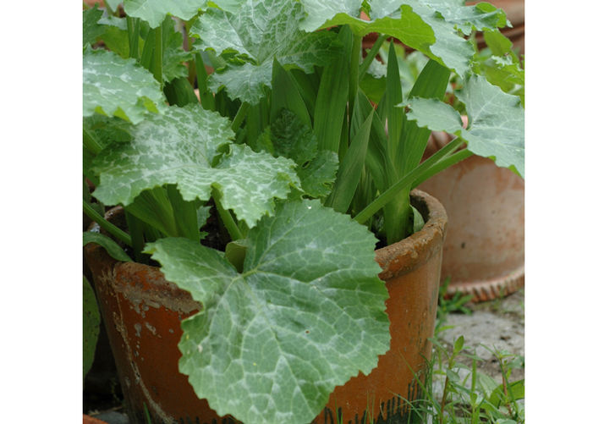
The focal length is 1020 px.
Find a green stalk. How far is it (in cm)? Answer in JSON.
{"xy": [405, 182], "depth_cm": 105.2}
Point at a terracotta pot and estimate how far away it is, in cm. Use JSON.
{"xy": [480, 224], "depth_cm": 155.2}
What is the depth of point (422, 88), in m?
1.11
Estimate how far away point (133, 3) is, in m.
0.94
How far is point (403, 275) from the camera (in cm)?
105.8
